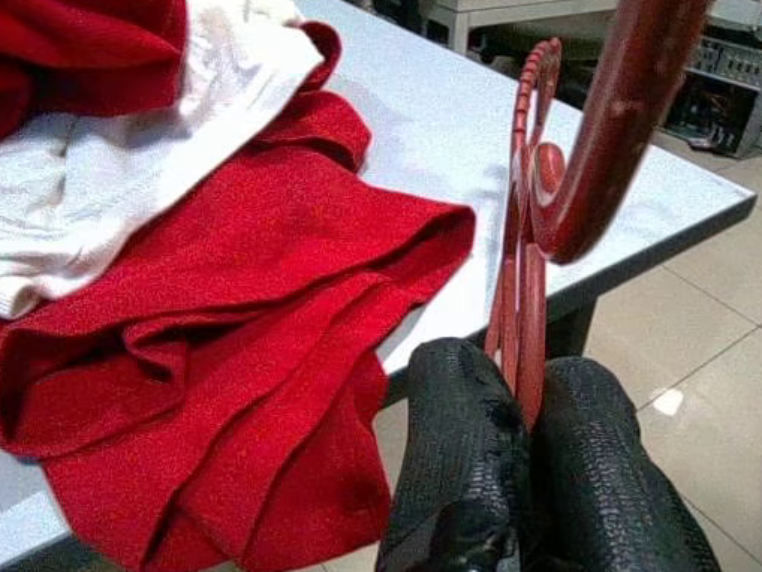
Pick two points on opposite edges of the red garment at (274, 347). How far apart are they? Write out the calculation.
Actual size: about 17.1 cm
Opposite edges: (78, 535), (428, 201)
Apparent size = sqrt((428 - 78)^2 + (535 - 201)^2) = 484 px
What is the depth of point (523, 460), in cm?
6.9
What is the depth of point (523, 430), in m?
0.07
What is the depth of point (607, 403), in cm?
7.9
